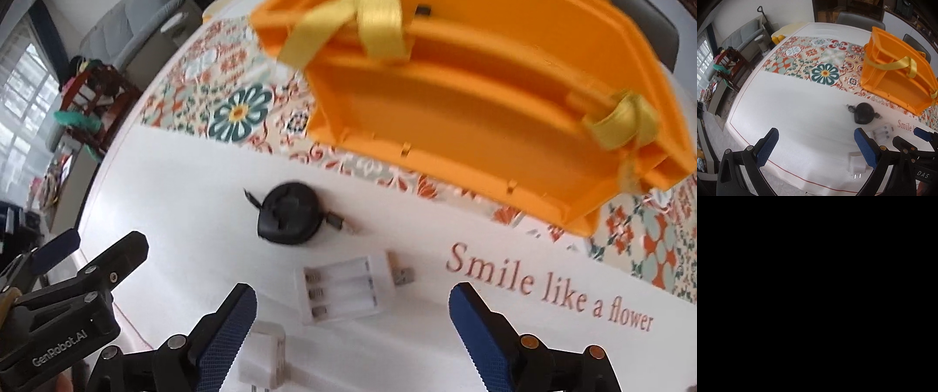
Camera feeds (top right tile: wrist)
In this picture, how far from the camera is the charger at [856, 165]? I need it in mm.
About 155 mm from the camera.
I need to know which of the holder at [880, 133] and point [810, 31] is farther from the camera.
Point [810, 31] is farther.
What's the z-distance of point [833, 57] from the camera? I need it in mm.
Its depth is about 319 mm.
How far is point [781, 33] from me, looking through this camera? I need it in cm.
It's 101.8 cm away.
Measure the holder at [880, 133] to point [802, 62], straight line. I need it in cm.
Close to 34.0 cm.
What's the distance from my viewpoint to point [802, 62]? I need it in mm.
Close to 321 mm.
